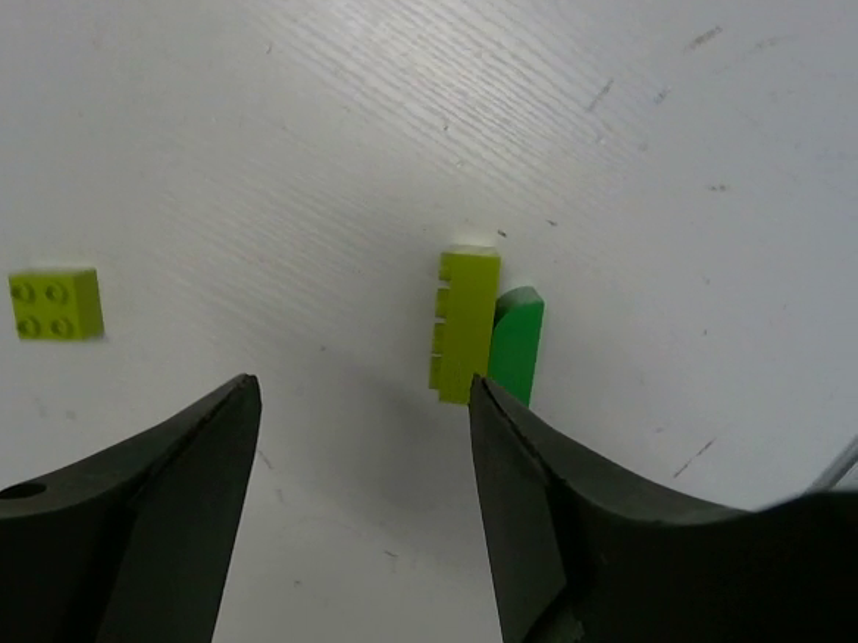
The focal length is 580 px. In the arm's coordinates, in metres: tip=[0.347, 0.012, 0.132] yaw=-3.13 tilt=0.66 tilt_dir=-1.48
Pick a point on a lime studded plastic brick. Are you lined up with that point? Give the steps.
Lime studded plastic brick: at (56, 304)
Where the gripper would land if lowered vertically: (392, 301)
Offset right in the image ≈ -0.152 m
Offset up in the image ≈ 0.000 m
Image right, in the arm's axes = (cos(yaw), sin(yaw)) = (cos(-3.13), sin(-3.13)) = (-1.000, -0.012)
Image up, in the arm's axes = (-sin(yaw), cos(yaw)) = (0.012, -1.000)
Move = offset right * image right + offset up * image up = -0.152 * (-1.000, -0.012) + 0.000 * (0.012, -1.000) = (0.152, 0.002) m
New position = tip + move = (0.347, 0.012) + (0.152, 0.002) = (0.499, 0.014) m
Length of the move = sqrt(0.152^2 + 0.002^2) = 0.152 m
Lined up (within 0.02 m)? 0.152 >= 0.02, so no
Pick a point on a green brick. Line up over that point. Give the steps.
Green brick: at (520, 309)
Where the gripper would land if lowered vertically: (392, 301)
Offset right in the image ≈ 0.054 m
Offset up in the image ≈ 0.004 m
Image right, in the arm's axes = (cos(yaw), sin(yaw)) = (cos(-3.13), sin(-3.13)) = (-1.000, -0.012)
Image up, in the arm's axes = (-sin(yaw), cos(yaw)) = (0.012, -1.000)
Move = offset right * image right + offset up * image up = 0.054 * (-1.000, -0.012) + 0.004 * (0.012, -1.000) = (-0.054, -0.005) m
New position = tip + move = (0.347, 0.012) + (-0.054, -0.005) = (0.293, 0.007) m
Length of the move = sqrt((-0.054)^2 + (-0.005)^2) = 0.054 m
Lined up already (within 0.02 m)? 0.054 >= 0.02, so no
